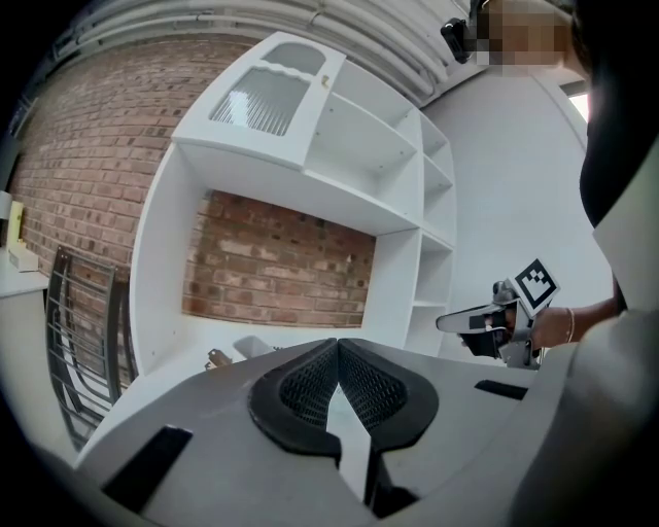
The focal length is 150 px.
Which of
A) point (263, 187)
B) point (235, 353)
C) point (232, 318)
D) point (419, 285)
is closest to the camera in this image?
point (235, 353)

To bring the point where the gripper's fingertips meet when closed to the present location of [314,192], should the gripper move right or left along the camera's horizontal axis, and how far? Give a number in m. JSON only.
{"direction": "left", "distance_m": 0.060}

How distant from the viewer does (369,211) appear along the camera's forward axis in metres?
0.45

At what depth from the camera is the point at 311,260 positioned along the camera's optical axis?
645 mm

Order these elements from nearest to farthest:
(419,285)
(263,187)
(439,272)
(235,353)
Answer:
(235,353) < (263,187) < (439,272) < (419,285)

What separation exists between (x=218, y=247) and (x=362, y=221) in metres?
0.53

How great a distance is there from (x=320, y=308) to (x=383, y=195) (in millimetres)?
577

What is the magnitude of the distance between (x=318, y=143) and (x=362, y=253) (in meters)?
0.54

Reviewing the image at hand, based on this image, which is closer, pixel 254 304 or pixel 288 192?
pixel 288 192

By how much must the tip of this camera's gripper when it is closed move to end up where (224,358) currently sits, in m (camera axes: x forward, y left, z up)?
(0.209, 0.292, -0.198)

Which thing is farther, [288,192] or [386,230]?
[386,230]

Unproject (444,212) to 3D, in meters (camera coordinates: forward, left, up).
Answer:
(0.651, -0.536, 0.244)

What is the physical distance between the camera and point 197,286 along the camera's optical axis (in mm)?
452

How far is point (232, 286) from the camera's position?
50.9 cm

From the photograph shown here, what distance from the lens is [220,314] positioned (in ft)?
1.60

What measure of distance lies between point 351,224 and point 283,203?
0.880 ft

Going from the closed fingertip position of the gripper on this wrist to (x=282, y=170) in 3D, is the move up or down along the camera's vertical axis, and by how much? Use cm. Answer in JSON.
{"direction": "up", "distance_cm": 25.5}

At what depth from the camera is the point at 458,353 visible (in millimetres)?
491

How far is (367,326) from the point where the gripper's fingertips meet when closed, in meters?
0.57

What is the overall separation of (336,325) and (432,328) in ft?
1.46

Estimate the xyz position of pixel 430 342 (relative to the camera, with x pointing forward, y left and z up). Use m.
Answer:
(0.595, -0.436, -0.362)

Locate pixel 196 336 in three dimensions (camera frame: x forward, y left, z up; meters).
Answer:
(0.377, 0.445, -0.238)

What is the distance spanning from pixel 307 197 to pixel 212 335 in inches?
20.86

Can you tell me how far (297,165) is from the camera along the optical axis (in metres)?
0.29

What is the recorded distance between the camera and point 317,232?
2.144 ft

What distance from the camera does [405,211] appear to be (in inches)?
20.82

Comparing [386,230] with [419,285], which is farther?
[419,285]
